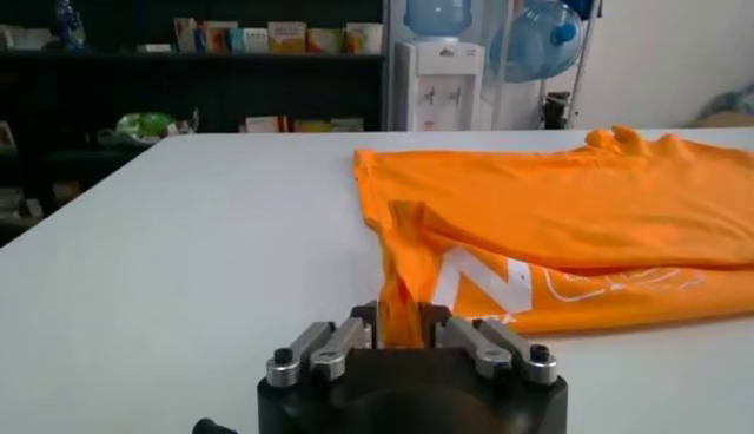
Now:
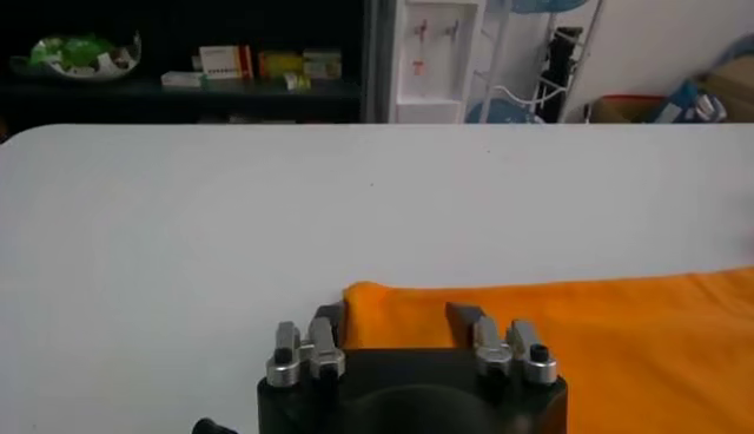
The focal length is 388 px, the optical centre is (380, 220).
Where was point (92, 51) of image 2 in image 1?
[163, 122]
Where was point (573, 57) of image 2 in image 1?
[564, 116]
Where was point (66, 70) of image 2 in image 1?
[140, 138]
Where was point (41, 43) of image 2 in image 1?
[125, 117]
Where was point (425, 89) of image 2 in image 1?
hidden
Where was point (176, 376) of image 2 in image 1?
[295, 216]
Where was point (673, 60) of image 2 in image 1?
[657, 118]
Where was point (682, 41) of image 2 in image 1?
[662, 101]
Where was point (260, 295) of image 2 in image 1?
[335, 193]
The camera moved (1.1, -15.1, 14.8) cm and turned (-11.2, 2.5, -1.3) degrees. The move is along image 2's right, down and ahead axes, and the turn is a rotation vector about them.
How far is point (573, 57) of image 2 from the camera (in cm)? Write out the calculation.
Same point in image 1: (564, 116)
Lens distortion: small
Corrected for the turn = (564, 116) rotated by (11.2, -2.5, 1.3) degrees = (560, 37)
Shift in y = 37 - 57 = -20 px
Pixels from centre = 37 - 220 = -183 px
Depth = (focal length * move down - pixels from centre * move ahead) / shift = (388 * (-15.1) - (-183) * 14.8) / (-20) = (-5858.8 - (-2708.4)) / (-20) = -3150.4 / (-20) = 157.5 cm
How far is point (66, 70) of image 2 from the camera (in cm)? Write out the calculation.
Same point in image 1: (140, 138)
Lens distortion: small
Corrected for the turn = (140, 138) rotated by (11.2, -2.5, 1.3) degrees = (102, 44)
Shift in x = 102 - 66 = 36 px
Pixels from centre = 102 - 380 = -278 px
Depth = (focal length * move right - pixels from centre * move ahead) / shift = (388 * 1.1 - (-278) * 14.8) / 36 = (426.8 - (-4114.4)) / 36 = 4541.2 / 36 = 126.1 cm
